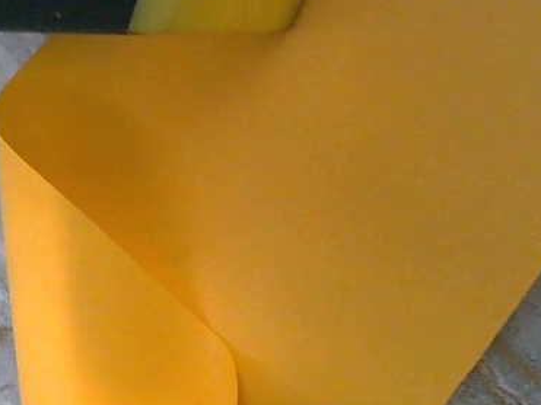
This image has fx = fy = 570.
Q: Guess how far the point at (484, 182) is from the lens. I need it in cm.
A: 8.4 cm from the camera.
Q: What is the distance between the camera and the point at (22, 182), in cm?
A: Its depth is about 11.7 cm.
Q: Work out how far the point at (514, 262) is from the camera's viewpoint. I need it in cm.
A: That's 8.2 cm.
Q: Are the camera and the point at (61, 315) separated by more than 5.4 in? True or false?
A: false
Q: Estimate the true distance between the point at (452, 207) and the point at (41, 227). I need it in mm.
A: Around 78 mm.
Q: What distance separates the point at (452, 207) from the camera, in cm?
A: That's 8.5 cm.
